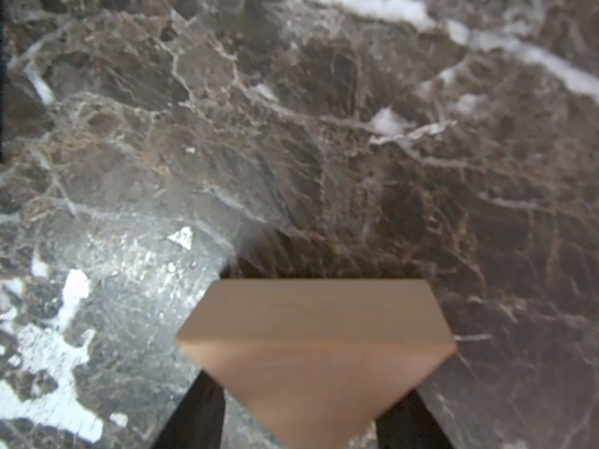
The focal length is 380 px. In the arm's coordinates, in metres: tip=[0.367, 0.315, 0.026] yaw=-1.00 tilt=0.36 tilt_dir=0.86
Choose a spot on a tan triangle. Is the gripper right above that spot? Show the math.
Tan triangle: at (318, 351)
Spot straight below the gripper: (299, 384)
Error right in the image ≈ 0.005 m
Error up in the image ≈ 0.019 m
Image right, in the arm's axes = (cos(yaw), sin(yaw)) = (cos(-1.00), sin(-1.00)) = (0.540, -0.841)
Image up, in the arm's axes = (-sin(yaw), cos(yaw)) = (0.841, 0.540)
Move = error right × image right + error up × image up = 0.005 × (0.540, -0.841) + 0.019 × (0.841, 0.540) = (0.019, 0.006) m
Goal = tip + move = (0.367, 0.315) + (0.019, 0.006) = (0.386, 0.321) m
Length of the move = √(0.019² + 0.006²) = 0.01992 m
Lined up (within 0.02 m)? 0.01992 < 0.02, so yes
